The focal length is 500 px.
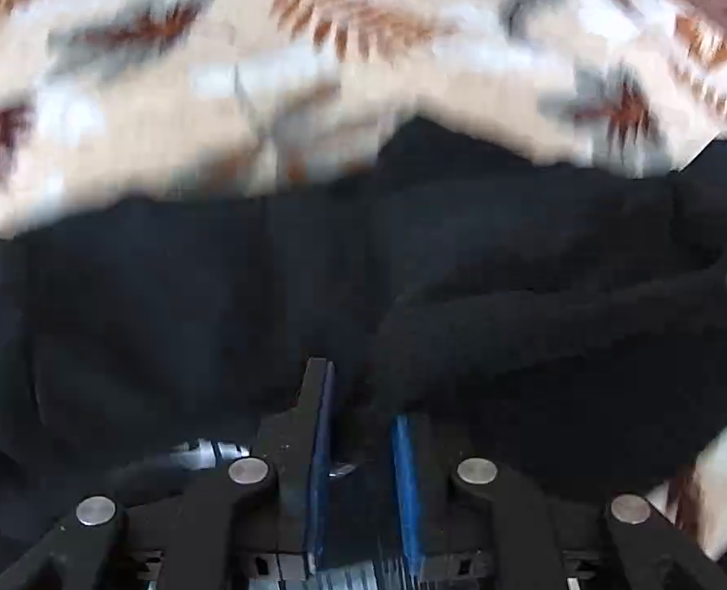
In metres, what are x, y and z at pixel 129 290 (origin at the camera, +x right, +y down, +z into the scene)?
(-0.078, 0.000, 0.155)

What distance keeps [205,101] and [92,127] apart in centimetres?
7.3

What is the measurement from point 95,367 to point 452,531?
0.401ft

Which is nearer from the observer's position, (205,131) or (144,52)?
(205,131)

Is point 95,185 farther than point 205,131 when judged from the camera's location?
No

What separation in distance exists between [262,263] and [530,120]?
0.239 metres

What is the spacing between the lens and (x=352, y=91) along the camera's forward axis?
0.307 meters

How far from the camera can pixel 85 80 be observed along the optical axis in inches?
10.95

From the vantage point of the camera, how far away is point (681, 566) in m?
0.053

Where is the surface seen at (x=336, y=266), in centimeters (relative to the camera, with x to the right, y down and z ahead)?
(-1.0, -1.0, 18.0)

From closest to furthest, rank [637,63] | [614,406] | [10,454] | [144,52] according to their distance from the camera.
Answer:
1. [10,454]
2. [614,406]
3. [144,52]
4. [637,63]

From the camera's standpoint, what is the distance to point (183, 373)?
0.490ft

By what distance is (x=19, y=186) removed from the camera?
22.4 cm

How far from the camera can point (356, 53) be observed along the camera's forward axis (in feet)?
1.092

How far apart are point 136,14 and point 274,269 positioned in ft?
1.029

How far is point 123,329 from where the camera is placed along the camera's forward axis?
14.9 centimetres

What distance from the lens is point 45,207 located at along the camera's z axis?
8.67 inches
